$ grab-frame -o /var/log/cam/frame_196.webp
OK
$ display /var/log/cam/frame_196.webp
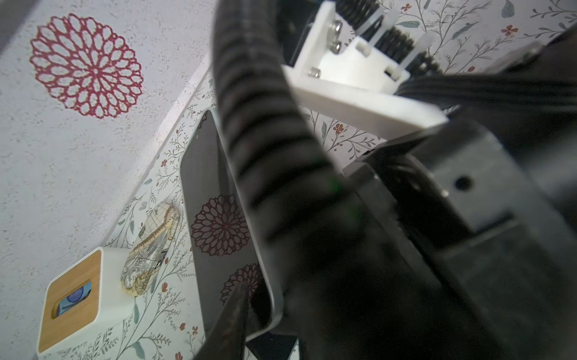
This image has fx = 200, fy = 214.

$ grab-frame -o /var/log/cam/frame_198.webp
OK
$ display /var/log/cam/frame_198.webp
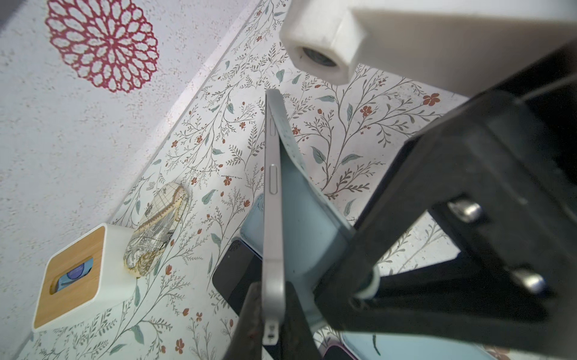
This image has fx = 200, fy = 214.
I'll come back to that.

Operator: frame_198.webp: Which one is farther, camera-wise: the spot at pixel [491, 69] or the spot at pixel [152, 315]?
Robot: spot at pixel [152, 315]
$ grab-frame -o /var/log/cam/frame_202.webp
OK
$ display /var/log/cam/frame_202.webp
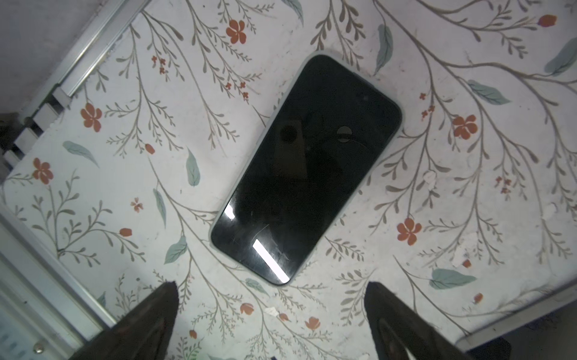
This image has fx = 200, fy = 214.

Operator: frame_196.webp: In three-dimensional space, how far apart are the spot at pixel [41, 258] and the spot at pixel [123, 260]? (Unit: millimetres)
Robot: 187
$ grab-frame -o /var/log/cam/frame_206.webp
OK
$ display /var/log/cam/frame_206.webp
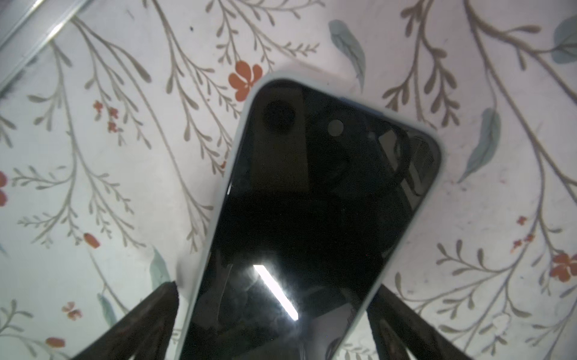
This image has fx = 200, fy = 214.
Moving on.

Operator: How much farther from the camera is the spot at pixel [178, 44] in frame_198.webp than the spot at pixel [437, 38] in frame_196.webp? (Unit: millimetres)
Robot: 184
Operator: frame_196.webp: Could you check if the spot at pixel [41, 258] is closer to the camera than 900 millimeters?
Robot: Yes.
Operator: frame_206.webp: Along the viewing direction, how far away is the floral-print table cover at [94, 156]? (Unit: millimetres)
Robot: 86
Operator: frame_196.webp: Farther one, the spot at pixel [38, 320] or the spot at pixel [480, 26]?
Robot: spot at pixel [38, 320]
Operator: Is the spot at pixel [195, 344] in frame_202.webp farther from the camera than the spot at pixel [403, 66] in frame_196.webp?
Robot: Yes.
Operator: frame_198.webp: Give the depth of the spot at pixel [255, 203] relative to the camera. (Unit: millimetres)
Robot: 302
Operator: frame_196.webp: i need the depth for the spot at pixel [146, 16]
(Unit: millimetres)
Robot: 430
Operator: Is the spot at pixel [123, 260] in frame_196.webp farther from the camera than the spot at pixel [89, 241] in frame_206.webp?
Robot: Yes.
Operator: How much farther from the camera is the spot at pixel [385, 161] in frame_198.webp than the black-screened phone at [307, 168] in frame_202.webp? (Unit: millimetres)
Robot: 121
